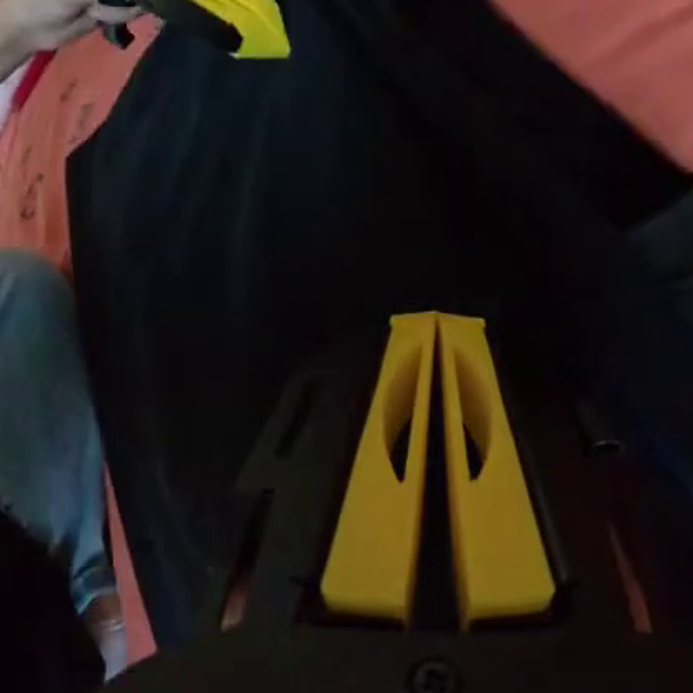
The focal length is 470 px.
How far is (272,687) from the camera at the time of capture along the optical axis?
0.048 metres

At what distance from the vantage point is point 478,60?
0.689 ft

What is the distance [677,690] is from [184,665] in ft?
0.197

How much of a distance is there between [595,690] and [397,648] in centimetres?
2.4

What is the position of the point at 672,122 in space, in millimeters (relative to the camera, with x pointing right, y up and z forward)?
(142, 100, 160)

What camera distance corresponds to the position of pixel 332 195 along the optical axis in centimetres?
23.7

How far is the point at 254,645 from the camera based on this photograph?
0.052 meters

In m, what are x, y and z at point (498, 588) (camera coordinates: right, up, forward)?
(0.021, -0.035, 0.060)

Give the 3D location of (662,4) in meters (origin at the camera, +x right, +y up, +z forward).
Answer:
(0.153, 0.173, 0.159)

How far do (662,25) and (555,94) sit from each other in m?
0.070

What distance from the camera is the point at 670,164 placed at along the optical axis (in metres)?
0.156

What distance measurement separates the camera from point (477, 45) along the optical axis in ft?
0.694

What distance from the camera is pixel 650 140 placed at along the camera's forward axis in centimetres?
16.4

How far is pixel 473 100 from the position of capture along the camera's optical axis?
0.201 meters

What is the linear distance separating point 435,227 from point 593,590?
0.569 ft

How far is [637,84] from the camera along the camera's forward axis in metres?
0.170
